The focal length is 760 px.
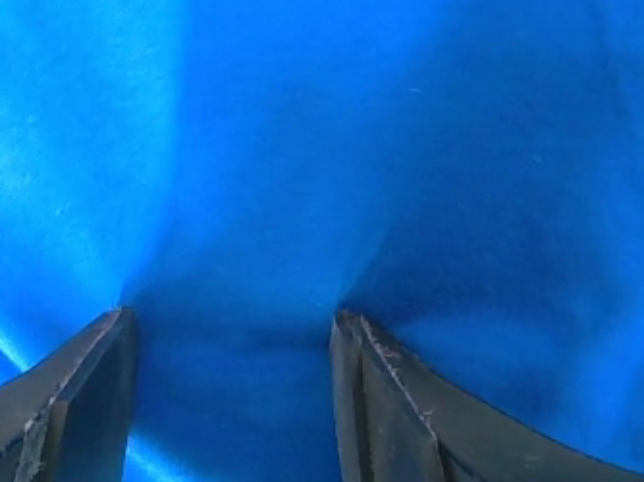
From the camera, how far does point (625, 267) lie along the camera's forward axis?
0.448 ft

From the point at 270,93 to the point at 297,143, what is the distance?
0.010 m

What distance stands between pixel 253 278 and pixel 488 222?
0.045 meters

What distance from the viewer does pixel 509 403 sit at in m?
0.144

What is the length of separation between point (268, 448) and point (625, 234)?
79 millimetres

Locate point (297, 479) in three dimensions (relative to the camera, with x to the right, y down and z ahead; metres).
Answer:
(-0.005, 0.049, 0.155)

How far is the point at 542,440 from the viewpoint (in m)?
0.088

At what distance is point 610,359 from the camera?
0.463 ft

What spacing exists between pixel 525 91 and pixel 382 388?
57 millimetres

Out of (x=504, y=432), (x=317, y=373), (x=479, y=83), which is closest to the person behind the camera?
(x=504, y=432)

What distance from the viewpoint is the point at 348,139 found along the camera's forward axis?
13.7 cm

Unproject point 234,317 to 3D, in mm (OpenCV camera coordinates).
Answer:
(-18, 15, 150)

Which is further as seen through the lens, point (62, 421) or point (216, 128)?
point (216, 128)

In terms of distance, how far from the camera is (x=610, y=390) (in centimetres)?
14.2

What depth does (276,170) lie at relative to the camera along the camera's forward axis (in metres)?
0.140

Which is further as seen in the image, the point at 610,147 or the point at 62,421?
the point at 610,147

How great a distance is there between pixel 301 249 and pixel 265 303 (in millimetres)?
14

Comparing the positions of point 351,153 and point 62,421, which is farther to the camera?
point 351,153

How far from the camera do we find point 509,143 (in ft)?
0.439

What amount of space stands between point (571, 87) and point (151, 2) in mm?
75

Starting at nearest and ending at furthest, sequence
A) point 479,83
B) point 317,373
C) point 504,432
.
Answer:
point 504,432
point 479,83
point 317,373

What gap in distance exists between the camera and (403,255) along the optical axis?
14.2 centimetres

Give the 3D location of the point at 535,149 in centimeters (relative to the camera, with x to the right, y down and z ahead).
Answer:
(3.6, -1.6, 13.4)
